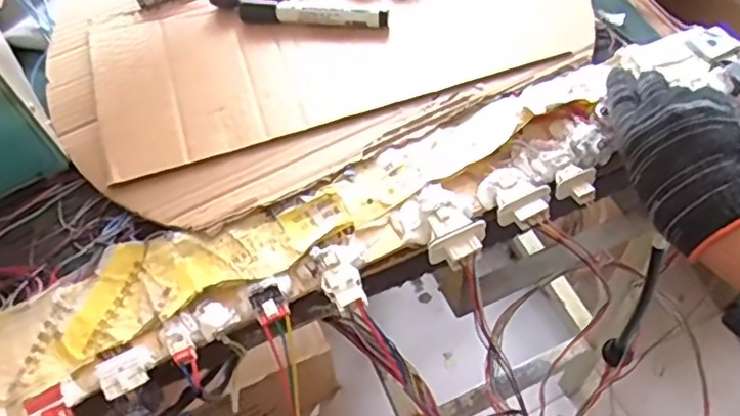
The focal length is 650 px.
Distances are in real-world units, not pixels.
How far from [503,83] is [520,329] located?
0.80 metres

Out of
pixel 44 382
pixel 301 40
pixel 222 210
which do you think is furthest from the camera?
pixel 301 40

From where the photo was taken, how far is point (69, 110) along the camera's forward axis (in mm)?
558

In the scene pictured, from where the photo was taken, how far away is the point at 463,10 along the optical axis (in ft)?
1.92

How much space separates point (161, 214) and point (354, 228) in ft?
0.47

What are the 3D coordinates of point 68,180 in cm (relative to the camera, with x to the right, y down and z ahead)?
(-24.4, -2.2, 53.7)

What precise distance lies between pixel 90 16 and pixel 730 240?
565 mm

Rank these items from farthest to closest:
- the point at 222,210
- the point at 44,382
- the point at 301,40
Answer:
the point at 301,40
the point at 222,210
the point at 44,382

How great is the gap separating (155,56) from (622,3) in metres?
0.43

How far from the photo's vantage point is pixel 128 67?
57.2 centimetres

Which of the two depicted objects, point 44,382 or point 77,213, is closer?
point 44,382

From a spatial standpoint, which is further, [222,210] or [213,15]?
[213,15]

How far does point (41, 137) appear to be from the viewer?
49.6 centimetres

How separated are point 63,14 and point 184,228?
29.6 cm

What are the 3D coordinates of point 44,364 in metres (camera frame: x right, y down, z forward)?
(-0.212, 0.102, 0.430)

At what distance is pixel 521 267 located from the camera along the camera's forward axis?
650 millimetres

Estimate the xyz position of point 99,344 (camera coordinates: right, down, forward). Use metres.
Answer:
(-0.178, 0.091, 0.434)

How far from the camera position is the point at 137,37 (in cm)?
59.5

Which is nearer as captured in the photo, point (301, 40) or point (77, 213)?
point (77, 213)

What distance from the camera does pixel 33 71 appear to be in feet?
1.95

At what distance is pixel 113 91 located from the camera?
0.56 metres

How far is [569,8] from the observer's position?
0.58m

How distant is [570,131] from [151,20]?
0.39 meters
